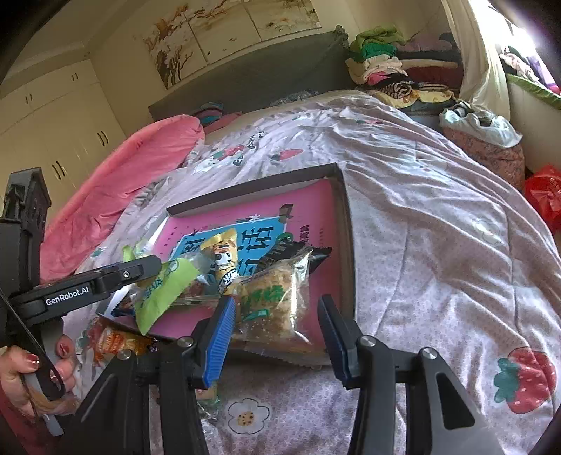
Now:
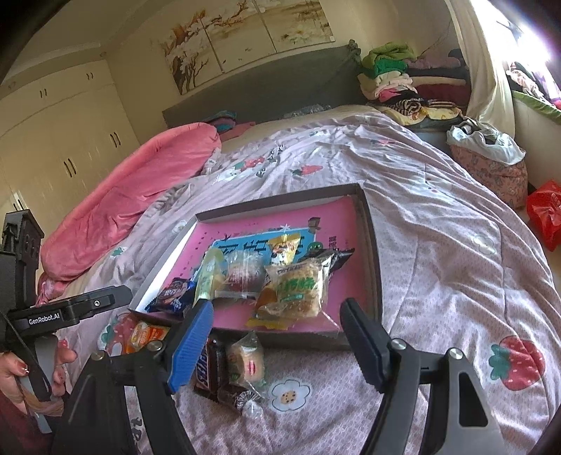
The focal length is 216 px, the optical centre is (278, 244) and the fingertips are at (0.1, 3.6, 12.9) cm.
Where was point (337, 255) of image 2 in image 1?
[312, 254]
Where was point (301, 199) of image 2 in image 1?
[274, 185]
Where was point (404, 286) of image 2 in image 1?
[390, 286]
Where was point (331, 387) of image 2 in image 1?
[294, 411]
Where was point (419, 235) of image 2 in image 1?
[409, 221]
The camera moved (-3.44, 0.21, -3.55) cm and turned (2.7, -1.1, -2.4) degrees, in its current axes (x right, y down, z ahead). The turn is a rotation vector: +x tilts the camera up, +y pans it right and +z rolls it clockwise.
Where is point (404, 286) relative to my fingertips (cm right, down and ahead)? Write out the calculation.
Match in image 1: (390, 286)
Lens distortion: too large to triangulate
Depth by eye ≈ 18.4 cm
Right of the camera ≈ 12.5 cm
Down from the camera ≈ 4.2 cm
From the fingertips = (right, down, depth) − fingertips = (12.5, 4.2, 18.4) − (0.1, 3.6, 12.9) = (12.4, 0.6, 5.5) cm
Between the fingers? no
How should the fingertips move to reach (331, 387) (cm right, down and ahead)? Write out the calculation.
Match in image 1: (294, 411)
Lens distortion: too large to triangulate
Depth by eye ≈ 14.1 cm
Right of the camera ≈ 4.2 cm
Down from the camera ≈ 11.5 cm
From the fingertips = (right, down, depth) − fingertips = (4.2, 11.5, 14.1) − (0.1, 3.6, 12.9) = (4.1, 7.9, 1.2) cm
Between the fingers? no
